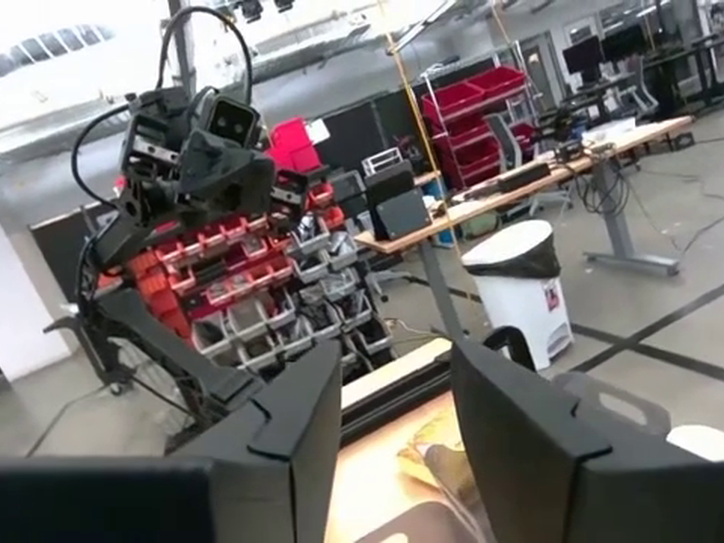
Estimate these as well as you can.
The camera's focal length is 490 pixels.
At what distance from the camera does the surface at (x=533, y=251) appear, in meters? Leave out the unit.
2.168
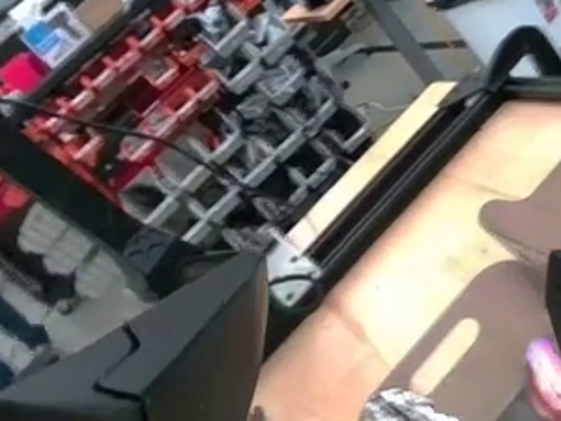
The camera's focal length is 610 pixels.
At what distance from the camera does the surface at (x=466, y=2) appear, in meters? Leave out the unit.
1.987
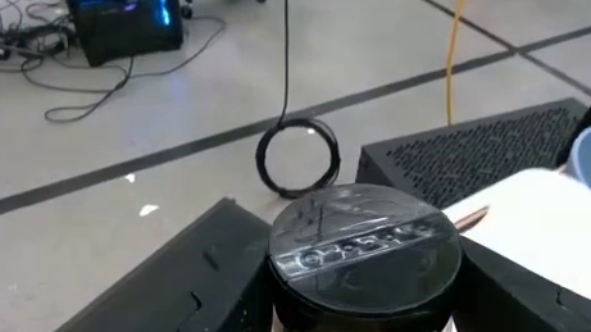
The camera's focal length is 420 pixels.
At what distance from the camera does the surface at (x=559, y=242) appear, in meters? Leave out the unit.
0.188
